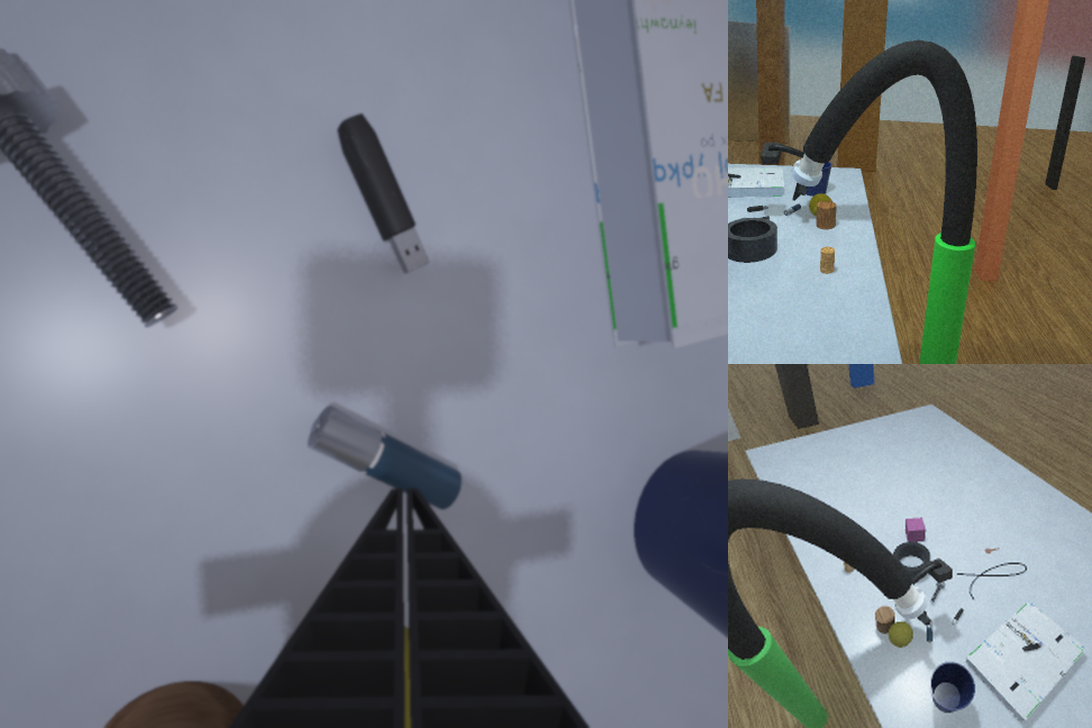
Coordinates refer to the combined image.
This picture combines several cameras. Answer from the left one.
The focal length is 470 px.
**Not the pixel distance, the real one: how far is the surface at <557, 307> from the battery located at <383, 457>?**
Approx. 8.9 centimetres

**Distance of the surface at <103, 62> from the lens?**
Approx. 13.2 centimetres

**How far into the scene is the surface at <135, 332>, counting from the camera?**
Approx. 13.7 centimetres

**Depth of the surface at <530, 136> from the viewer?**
Approx. 16.7 centimetres

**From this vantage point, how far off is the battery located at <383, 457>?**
Approx. 14.3 centimetres

